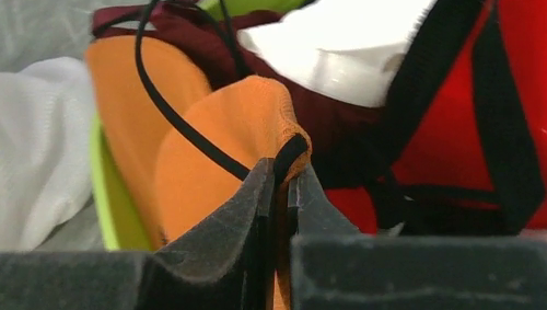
Do you think pixel (34, 180) or pixel (393, 3) is closer to the camera?

Pixel (393, 3).

From this vantage point, how far off is pixel (41, 245)? Round it.

16 inches.

What depth does the camera see pixel (196, 57) at? Round it.

10 inches.

Say the depth of pixel (275, 56). Round it.

9 inches.

